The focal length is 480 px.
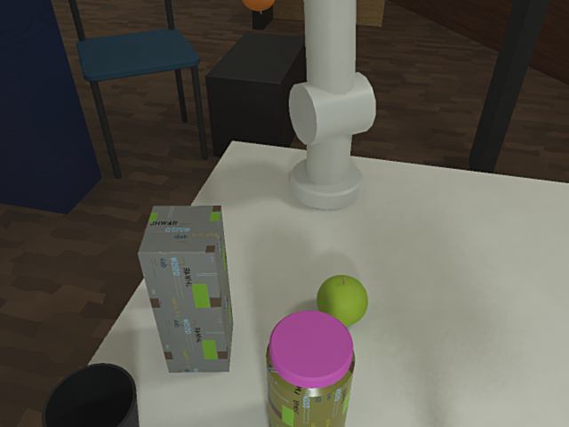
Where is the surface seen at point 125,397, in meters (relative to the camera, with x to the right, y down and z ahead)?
(-0.162, 0.187, 0.486)

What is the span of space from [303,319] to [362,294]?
0.174 meters

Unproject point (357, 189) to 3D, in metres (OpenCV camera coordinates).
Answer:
(0.125, -0.040, 0.811)

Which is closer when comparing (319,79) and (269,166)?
(319,79)

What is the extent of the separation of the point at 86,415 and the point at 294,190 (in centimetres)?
47.0

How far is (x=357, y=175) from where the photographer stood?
828 millimetres

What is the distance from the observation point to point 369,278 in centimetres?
68.5

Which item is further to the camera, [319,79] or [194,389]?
[319,79]

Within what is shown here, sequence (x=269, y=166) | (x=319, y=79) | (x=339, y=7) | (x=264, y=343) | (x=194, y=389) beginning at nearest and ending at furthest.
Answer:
1. (x=194, y=389)
2. (x=264, y=343)
3. (x=339, y=7)
4. (x=319, y=79)
5. (x=269, y=166)

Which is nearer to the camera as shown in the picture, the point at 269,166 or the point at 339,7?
the point at 339,7

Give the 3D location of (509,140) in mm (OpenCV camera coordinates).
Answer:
(1079, -351, 2280)

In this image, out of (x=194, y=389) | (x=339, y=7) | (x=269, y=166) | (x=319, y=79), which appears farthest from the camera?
(x=269, y=166)

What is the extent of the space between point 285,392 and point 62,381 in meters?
0.220

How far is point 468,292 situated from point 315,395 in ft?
1.164

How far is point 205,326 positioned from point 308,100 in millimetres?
367

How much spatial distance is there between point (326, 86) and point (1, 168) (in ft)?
5.011

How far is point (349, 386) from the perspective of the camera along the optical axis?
428 millimetres

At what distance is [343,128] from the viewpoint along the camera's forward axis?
0.732 m

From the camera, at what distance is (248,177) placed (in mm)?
885

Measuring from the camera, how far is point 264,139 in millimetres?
2037

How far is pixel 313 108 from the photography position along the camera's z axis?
69.8 centimetres

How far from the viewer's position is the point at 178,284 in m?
0.470

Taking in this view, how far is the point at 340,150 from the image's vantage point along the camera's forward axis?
767 mm
